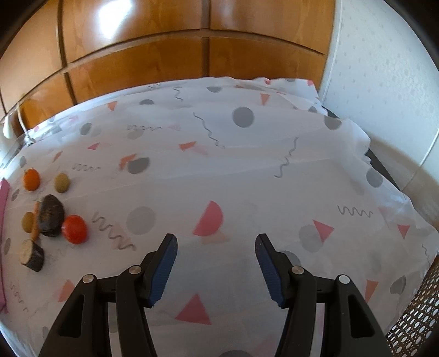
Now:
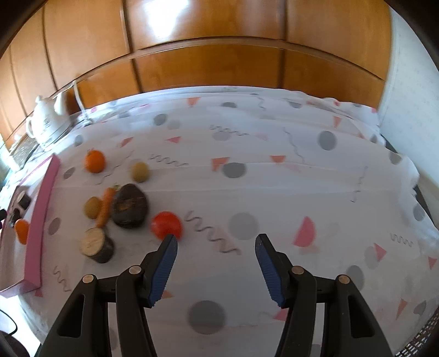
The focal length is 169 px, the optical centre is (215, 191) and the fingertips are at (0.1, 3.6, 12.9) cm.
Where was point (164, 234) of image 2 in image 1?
[72, 237]
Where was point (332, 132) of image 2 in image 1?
[249, 107]
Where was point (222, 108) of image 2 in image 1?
[140, 106]
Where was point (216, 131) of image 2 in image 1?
[131, 131]
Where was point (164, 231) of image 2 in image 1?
[71, 234]
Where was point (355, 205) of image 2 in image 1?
[282, 180]
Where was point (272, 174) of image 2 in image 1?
[176, 163]
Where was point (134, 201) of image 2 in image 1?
[51, 209]
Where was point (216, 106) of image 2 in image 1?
[134, 105]
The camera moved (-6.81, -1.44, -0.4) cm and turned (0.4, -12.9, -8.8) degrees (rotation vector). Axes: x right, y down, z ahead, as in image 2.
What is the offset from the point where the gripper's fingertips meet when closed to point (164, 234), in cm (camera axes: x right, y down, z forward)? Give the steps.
In image 1: (72, 237)
Lens distortion: too large to triangulate
Depth by eye ≈ 14.5 cm
Right of the camera ≈ -4.6 cm
Down from the camera ≈ 3.9 cm
From the fingertips = (right, down, depth) - fingertips = (-4.6, 3.9, 14.5) - (0.1, 3.6, 12.9) = (-4.7, 0.3, 1.6) cm
Would the fingertips close on that exact spot? maybe
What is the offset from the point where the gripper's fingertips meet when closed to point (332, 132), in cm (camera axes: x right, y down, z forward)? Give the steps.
In image 1: (249, 107)
Lens distortion: too large to triangulate
Depth by eye ≈ 20.0 cm
Right of the camera ≈ 17.8 cm
Down from the camera ≈ -9.0 cm
From the fingertips = (right, down, depth) - fingertips = (17.8, -9.0, 20.0) - (0.1, 3.6, 12.9) = (17.7, -12.6, 7.1) cm
Would the fingertips close on that exact spot? no
